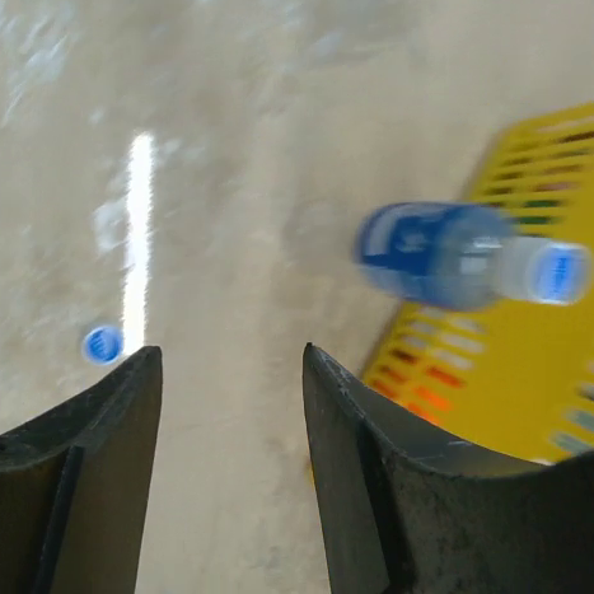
Is the blue-labelled bottle @ (x=435, y=253) closer to the left or right edge of the photo?
Answer: right
In this frame rotated by 180 degrees, is the blue-labelled bottle @ (x=435, y=253) to the left or right of the blue cap @ (x=102, y=345)?
Answer: left
If a horizontal line swept up the image from its bottom edge, which would it touch first, the blue-labelled bottle @ (x=435, y=253) or the blue cap @ (x=102, y=345)?
Answer: the blue cap
Which way should a virtual pan shift the view, right or left, so that the yellow basket @ (x=528, y=380) drifts toward the edge?
Answer: left
